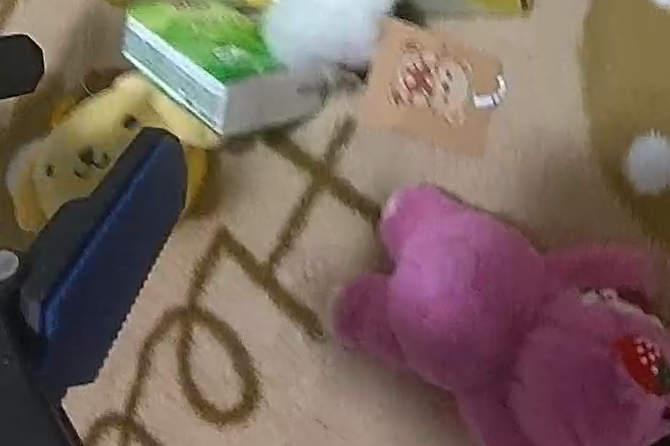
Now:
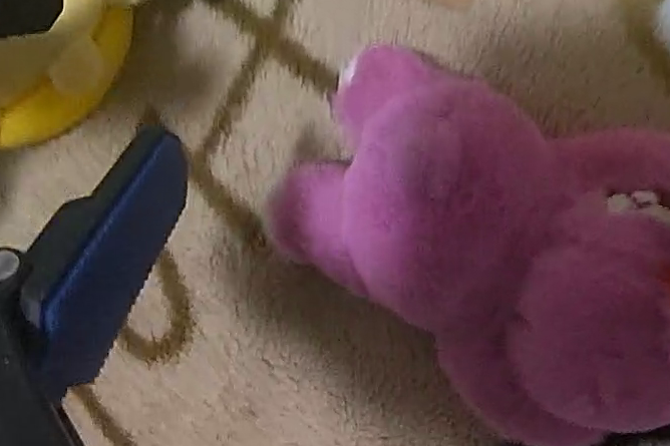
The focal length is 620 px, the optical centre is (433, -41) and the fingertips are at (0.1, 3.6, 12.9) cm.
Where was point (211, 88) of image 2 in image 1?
[274, 214]
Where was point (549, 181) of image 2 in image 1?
[539, 282]
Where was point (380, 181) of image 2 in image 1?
[414, 283]
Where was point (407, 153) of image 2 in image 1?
[434, 261]
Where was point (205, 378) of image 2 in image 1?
[269, 437]
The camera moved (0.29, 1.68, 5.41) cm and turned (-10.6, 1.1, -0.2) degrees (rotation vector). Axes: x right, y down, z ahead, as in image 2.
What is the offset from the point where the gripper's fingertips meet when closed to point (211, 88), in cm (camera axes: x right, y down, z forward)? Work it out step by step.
Same point in image 1: (274, 214)
Lens distortion: significant, but it mostly cancels in the depth
With the camera's turn undone = (274, 214) rotated by (10.6, -1.1, 0.2) degrees = (270, 88)
Shift in x = 270 − 211 = 59 px
Pixels from centre = 270 − 433 = -163 px
Depth = (focal length × move right − pixels from centre × move ahead) / shift = (620 × 0.29 − (-163) × 5.41) / 59 = (179.8 − (-881.83)) / 59 = 1061.63 / 59 = 18.0 cm
Right of the camera ≈ -6.9 cm
Down from the camera ≈ 4.0 cm
Offset = (right, down, depth) − fingertips = (-6.9, 4.0, 18.0) − (0.1, 3.6, 12.9) = (-7.0, 0.4, 5.1) cm
Between the fingers? no
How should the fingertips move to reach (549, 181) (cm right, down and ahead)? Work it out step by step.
Same point in image 1: (539, 282)
Lens distortion: too large to triangulate
Estimated depth ≈ 11.7 cm
Right of the camera ≈ 2.3 cm
Down from the camera ≈ 4.5 cm
Offset = (right, down, depth) − fingertips = (2.3, 4.5, 11.7) − (0.1, 3.6, 12.9) = (2.2, 0.9, -1.2) cm
Between the fingers? maybe
